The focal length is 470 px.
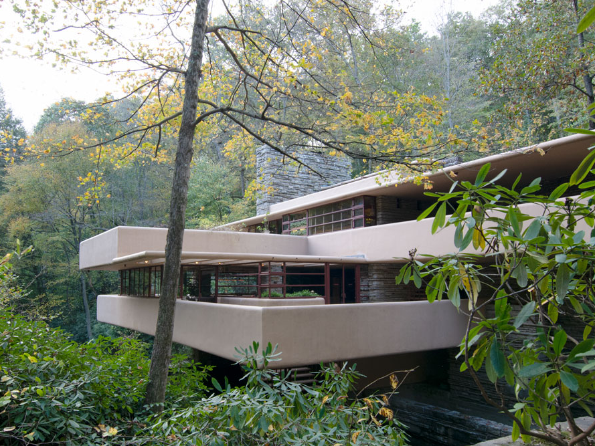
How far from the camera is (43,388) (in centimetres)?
378

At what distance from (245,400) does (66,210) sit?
2577 centimetres

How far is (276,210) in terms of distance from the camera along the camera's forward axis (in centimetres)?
1871

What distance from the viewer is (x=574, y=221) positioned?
2158 millimetres

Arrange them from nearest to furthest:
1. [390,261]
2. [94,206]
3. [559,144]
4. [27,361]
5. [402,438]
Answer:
1. [402,438]
2. [27,361]
3. [559,144]
4. [390,261]
5. [94,206]

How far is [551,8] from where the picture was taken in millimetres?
11099

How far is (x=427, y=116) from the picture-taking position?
6959mm

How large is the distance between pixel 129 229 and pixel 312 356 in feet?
23.7

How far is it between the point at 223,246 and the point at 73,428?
421 inches

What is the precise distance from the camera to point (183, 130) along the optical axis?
6280mm

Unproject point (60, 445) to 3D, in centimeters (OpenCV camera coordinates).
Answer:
(-190, 179, 384)

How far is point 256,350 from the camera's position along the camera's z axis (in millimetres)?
3049

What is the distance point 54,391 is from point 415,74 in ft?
80.4

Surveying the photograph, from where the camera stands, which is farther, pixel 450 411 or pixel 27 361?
pixel 450 411

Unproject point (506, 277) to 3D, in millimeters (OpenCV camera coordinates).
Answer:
(961, 250, 2135)

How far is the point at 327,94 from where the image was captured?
289 inches

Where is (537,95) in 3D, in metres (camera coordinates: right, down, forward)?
(5.80, -3.07, 11.17)

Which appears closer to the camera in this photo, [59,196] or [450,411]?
[450,411]

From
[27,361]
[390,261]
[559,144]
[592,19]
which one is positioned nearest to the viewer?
[592,19]

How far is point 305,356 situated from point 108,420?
3981mm

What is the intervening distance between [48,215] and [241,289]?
14.3 m

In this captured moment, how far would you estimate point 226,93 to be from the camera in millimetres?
8638

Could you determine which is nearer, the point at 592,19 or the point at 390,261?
the point at 592,19
